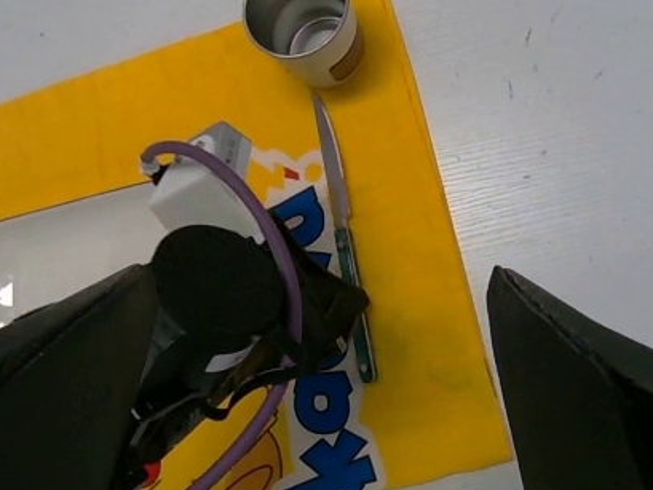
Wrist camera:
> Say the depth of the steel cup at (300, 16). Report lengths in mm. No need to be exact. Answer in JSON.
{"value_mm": 486}
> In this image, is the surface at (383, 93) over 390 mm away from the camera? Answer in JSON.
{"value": true}
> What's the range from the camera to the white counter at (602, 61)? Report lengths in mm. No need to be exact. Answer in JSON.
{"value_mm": 447}
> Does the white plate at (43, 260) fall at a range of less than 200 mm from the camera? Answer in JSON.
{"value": false}
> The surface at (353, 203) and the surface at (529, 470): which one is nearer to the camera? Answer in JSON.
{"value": "surface at (529, 470)"}
